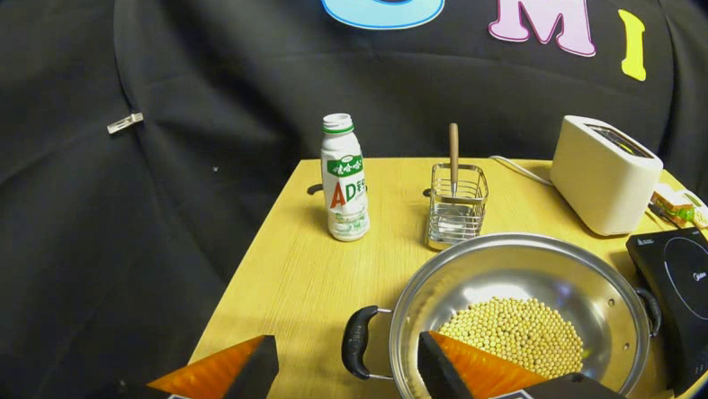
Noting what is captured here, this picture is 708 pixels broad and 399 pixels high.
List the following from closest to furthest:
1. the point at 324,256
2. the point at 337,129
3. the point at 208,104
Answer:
the point at 337,129, the point at 324,256, the point at 208,104

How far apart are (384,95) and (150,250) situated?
672mm

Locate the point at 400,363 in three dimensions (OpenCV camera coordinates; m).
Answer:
(0.034, 0.134, 0.178)

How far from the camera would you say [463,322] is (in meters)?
0.27

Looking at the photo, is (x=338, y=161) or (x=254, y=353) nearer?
(x=254, y=353)

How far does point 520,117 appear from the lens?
65.8 cm

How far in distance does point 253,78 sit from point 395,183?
16.11 inches

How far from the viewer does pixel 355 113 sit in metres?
0.67

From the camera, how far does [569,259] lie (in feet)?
0.85

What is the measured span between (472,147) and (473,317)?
1.914 feet

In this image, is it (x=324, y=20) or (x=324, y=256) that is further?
(x=324, y=20)

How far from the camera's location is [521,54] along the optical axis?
549 mm

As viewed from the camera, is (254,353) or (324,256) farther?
(324,256)

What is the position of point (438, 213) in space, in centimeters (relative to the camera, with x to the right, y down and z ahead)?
(10.8, 1.9, 36.1)

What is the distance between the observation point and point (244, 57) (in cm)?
54.4

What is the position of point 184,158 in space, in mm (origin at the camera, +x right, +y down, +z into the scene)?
(-399, -112, 601)

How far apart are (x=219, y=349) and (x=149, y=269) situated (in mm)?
401

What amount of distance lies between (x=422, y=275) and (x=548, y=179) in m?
0.48

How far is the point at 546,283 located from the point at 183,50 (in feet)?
2.72

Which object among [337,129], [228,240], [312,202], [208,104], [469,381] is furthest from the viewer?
[228,240]

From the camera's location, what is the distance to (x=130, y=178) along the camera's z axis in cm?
47.6

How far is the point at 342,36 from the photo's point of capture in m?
0.55

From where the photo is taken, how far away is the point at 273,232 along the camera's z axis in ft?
1.42
